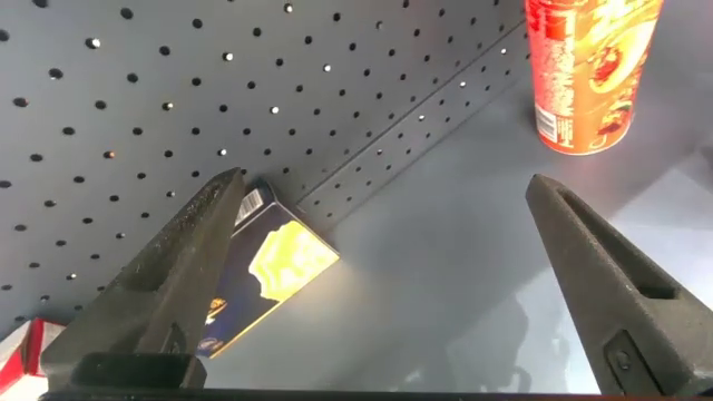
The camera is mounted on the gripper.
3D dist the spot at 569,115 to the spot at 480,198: 9.3 cm.
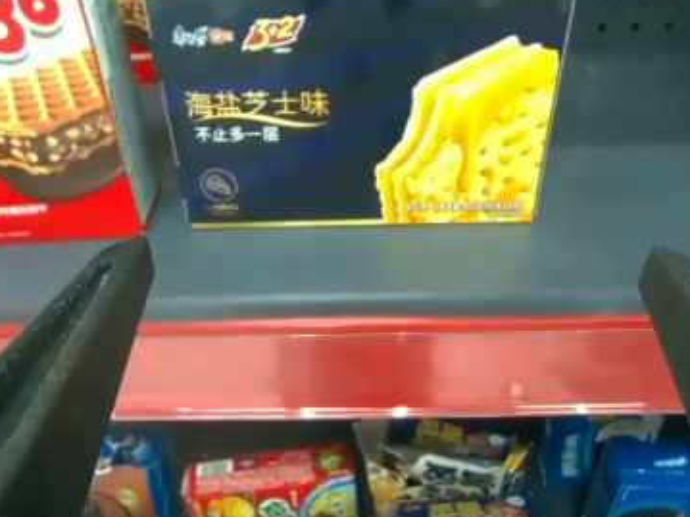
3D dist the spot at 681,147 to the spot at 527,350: 18.2 cm.
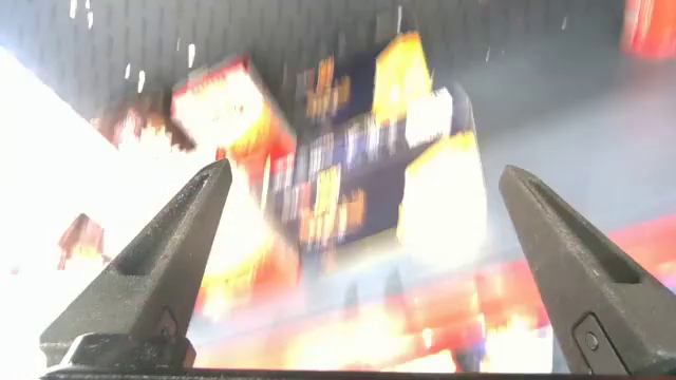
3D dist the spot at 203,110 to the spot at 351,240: 25.2 cm.
